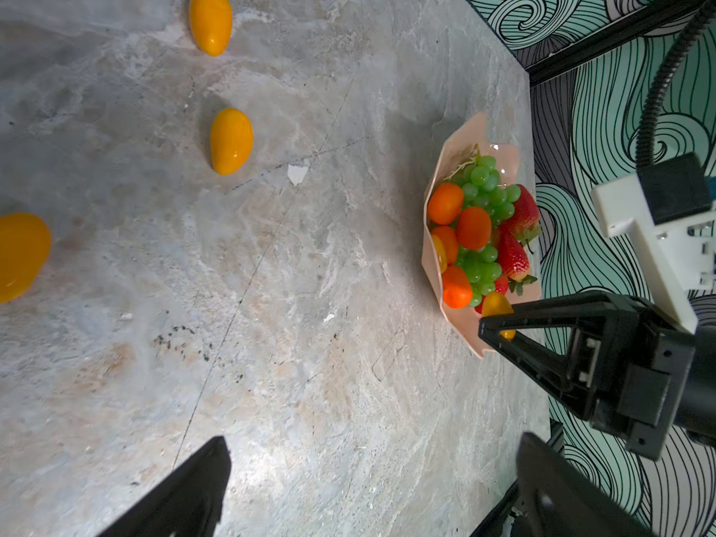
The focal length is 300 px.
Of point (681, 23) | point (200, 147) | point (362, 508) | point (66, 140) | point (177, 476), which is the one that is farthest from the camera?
point (681, 23)

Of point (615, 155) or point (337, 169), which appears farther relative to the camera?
point (615, 155)

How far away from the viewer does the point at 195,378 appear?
188 millimetres

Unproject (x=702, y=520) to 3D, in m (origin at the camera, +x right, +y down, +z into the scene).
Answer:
(0.592, 0.404, 0.474)

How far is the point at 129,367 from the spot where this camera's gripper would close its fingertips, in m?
0.149

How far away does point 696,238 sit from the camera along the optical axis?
154 mm

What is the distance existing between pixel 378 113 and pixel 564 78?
21.39 inches

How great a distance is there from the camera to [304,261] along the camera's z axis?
0.242m

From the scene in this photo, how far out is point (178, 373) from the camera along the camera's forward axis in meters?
0.183

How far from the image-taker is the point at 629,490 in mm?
542

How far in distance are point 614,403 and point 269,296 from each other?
0.221 metres

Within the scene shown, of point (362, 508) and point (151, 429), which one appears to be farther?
point (362, 508)

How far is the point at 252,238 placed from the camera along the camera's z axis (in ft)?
0.711

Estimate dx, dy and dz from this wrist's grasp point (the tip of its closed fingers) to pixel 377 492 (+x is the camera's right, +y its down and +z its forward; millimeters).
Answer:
(13, 143, 181)

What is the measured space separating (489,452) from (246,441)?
36.2 cm

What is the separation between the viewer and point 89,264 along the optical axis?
162 mm

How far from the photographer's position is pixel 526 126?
575 mm

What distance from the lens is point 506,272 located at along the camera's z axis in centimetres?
34.9

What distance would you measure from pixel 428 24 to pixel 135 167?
373 millimetres

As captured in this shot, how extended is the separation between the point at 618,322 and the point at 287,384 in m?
0.213

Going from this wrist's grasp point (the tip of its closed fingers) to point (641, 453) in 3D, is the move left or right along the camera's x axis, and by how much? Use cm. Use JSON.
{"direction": "right", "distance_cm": 13.8}

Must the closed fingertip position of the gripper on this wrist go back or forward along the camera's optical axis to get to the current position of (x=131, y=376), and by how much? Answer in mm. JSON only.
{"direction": "forward", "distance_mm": 75}

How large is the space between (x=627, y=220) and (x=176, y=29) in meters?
0.289

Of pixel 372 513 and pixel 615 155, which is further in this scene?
pixel 615 155

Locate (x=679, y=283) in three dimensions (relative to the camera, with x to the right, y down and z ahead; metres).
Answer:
(0.170, 0.007, 0.150)

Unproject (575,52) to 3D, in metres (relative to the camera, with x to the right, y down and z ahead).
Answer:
(0.428, -0.396, 0.574)

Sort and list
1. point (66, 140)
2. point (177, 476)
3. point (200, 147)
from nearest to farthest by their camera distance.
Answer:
point (177, 476)
point (66, 140)
point (200, 147)
